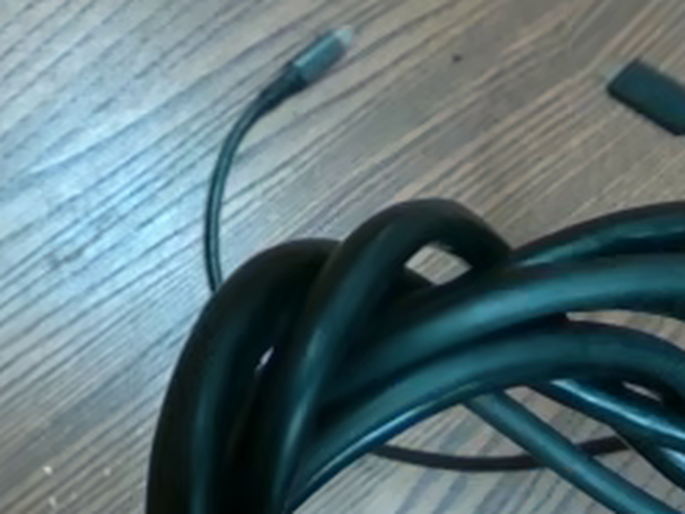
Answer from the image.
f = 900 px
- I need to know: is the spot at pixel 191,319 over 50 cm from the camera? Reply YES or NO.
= NO
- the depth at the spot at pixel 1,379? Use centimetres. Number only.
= 28.7
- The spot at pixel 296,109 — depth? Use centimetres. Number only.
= 32.8
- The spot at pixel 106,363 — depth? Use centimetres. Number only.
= 29.7
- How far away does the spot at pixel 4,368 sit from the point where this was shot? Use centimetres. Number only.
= 28.8
